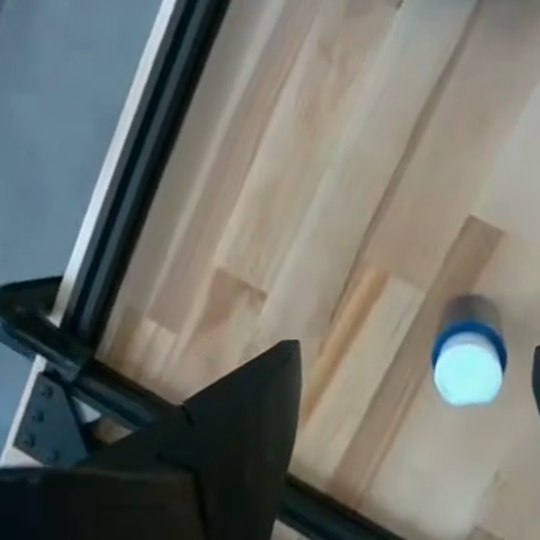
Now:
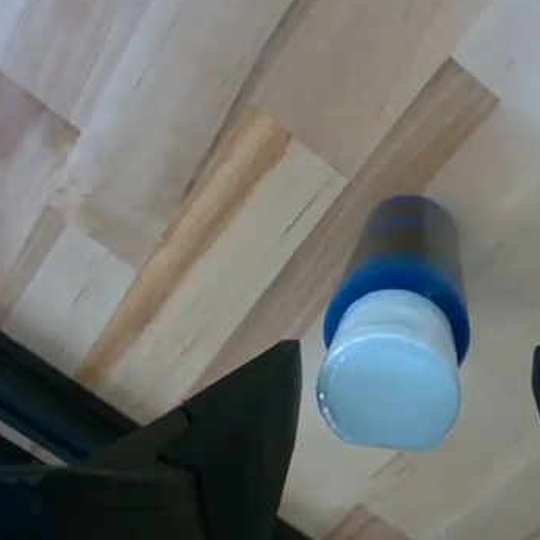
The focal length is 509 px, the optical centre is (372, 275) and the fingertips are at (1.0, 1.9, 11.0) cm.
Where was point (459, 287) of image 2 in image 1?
[500, 334]
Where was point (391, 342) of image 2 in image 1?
[466, 349]
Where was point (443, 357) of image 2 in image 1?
[491, 355]
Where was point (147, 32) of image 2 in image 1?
[305, 233]
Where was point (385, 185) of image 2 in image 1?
[448, 291]
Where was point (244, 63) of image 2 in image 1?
[357, 238]
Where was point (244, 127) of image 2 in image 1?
[361, 274]
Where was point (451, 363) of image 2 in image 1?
[498, 365]
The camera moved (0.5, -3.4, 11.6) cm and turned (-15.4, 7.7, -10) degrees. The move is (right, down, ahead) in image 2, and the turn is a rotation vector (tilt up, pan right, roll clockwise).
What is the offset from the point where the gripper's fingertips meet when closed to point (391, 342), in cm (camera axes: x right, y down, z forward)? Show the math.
Match in image 1: (466, 349)
Lens distortion: small
Corrected for the turn = (466, 349) rotated by (15.4, -7.7, 10) degrees = (394, 221)
Shift in y = 221 - 342 = -121 px
Pixels from centre = 221 - 275 = -54 px
Depth = (focal length * move down - pixels from centre * move ahead) / shift = (509 * (-3.4) - (-54) * 11.6) / (-121) = (-1730.6 - (-626.4)) / (-121) = -1104.2 / (-121) = 9.1 cm
Right of the camera = (x - centre x) * depth / focal length = (391 - 372) * 9.1 / 509 = 0.3 cm
Down from the camera = (y - centre y) * depth / focal length = (342 - 275) * 9.1 / 509 = 1.2 cm
From the fingertips = (right, down, depth) - fingertips = (0.3, 1.2, 9.1) - (1.0, 1.9, 11.0) = (-0.7, -0.7, -1.9) cm
Is that point where the fingertips would close? maybe
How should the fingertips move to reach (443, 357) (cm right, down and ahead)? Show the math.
Match in image 1: (491, 355)
Lens distortion: small
Corrected for the turn = (491, 355) rotated by (15.4, -7.7, 10) degrees = (416, 231)
Shift in y = 231 - 357 = -126 px
Pixels from centre = 231 - 275 = -44 px
Depth = (focal length * move down - pixels from centre * move ahead) / shift = (509 * (-3.4) - (-44) * 11.6) / (-126) = (-1730.6 - (-510.4)) / (-126) = -1220.2 / (-126) = 9.7 cm
Right of the camera = (x - centre x) * depth / focal length = (443 - 372) * 9.7 / 509 = 1.4 cm
Down from the camera = (y - centre y) * depth / focal length = (357 - 275) * 9.7 / 509 = 1.6 cm
From the fingertips = (right, down, depth) - fingertips = (1.4, 1.6, 9.7) - (1.0, 1.9, 11.0) = (0.4, -0.3, -1.3) cm
Is that point where the fingertips would close? yes
